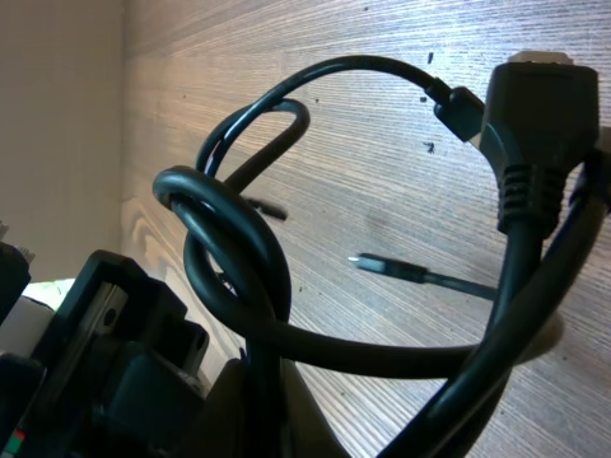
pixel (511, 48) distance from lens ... 22.2cm
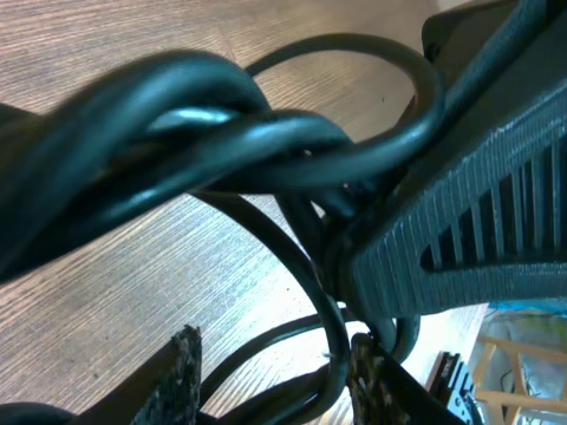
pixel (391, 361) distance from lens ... 7.6cm
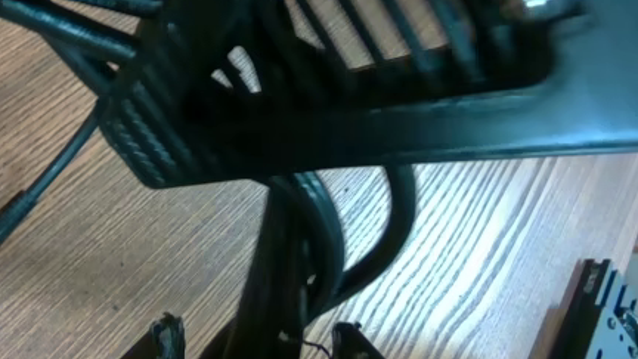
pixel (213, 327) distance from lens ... 24.8cm
